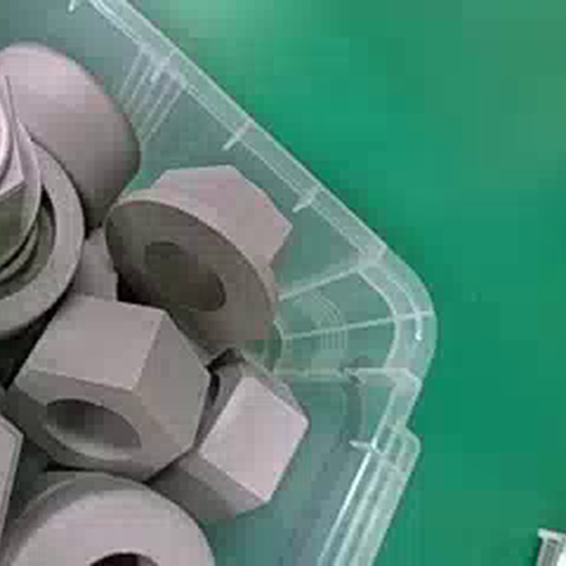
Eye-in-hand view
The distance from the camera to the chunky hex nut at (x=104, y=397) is 22cm.
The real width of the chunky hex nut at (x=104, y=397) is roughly 9cm.
